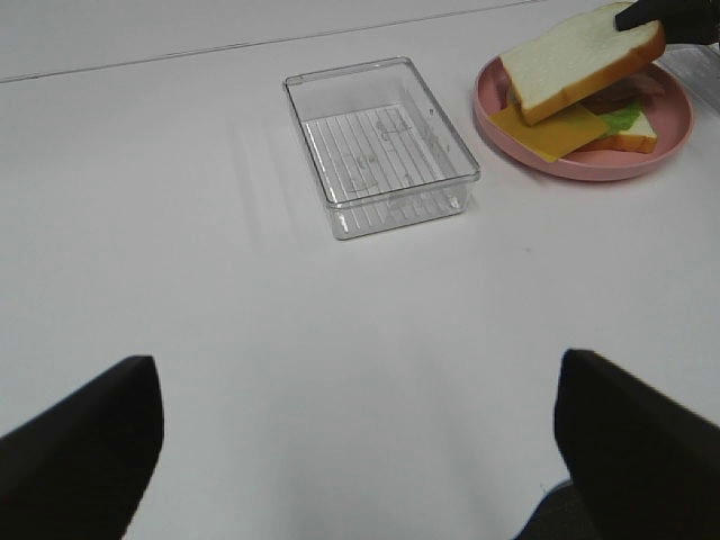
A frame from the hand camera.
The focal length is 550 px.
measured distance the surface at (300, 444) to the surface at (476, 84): 15.7 in
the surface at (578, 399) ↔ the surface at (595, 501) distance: 0.7 in
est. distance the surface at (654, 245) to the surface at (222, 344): 14.2 in
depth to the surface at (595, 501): 4.2 in
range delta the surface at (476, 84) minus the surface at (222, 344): 6.5 in
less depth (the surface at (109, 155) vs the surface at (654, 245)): The surface at (654, 245)
